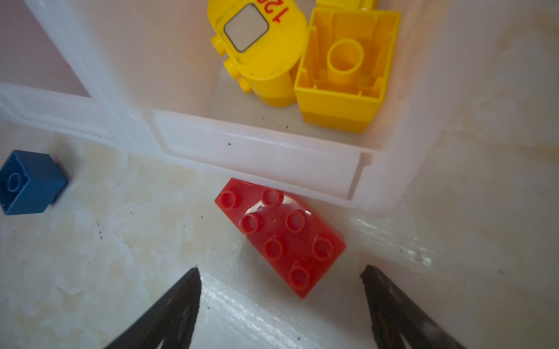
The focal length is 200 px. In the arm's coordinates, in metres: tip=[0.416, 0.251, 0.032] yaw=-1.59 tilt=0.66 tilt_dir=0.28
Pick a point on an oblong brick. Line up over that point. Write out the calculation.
Oblong brick: pixel (279, 236)
Spot straight below the gripper: (281, 281)
Offset right in the picture ≈ 0.000 m
Offset up in the picture ≈ 0.020 m
Picture right, in the arm's axes = (cos(yaw), sin(yaw)) = (cos(-1.59), sin(-1.59)) = (-0.019, -1.000)
Picture up, in the arm's axes = (-sin(yaw), cos(yaw)) = (1.000, -0.019)
Move = offset right × picture right + offset up × picture up = 0.000 × (-0.019, -1.000) + 0.020 × (1.000, -0.019) = (0.020, 0.000) m
Target = tip + move = (0.416, 0.251) + (0.020, 0.000) = (0.436, 0.251) m
Distance to move = √(0.020² + 0.000²) = 0.02000 m
Lined up before the move (within 0.02 m)? 0.02000 ≥ 0.02, so no
